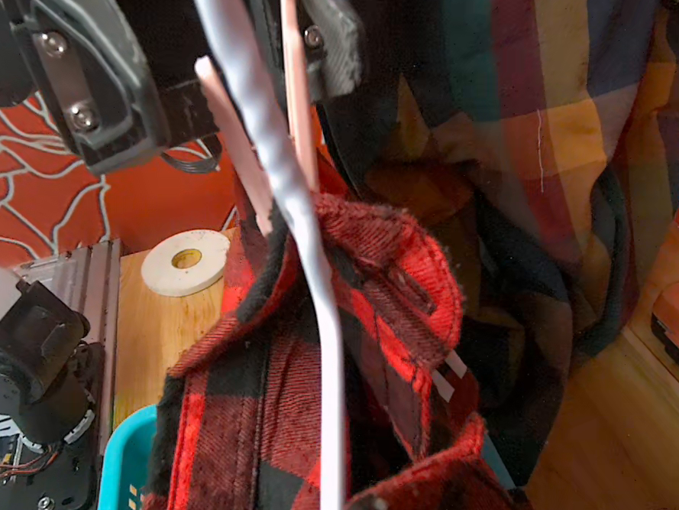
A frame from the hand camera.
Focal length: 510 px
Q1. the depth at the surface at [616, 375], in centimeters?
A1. Roughly 50.1 cm from the viewpoint.

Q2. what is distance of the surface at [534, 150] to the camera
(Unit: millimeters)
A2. I'd estimate 406 mm.

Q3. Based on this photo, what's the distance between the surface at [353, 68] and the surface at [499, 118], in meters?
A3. roughly 0.292 m

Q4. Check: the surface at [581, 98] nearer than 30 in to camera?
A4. Yes

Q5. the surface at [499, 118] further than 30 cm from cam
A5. Yes

